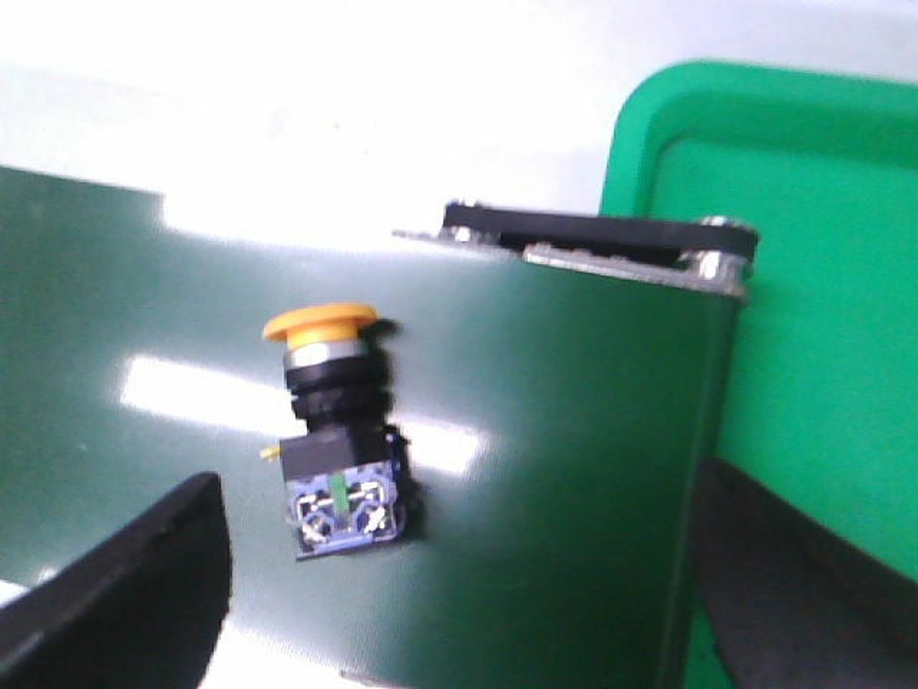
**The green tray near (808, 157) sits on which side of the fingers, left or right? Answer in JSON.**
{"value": "right"}

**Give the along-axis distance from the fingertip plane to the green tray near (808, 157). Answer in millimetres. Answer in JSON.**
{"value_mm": 218}

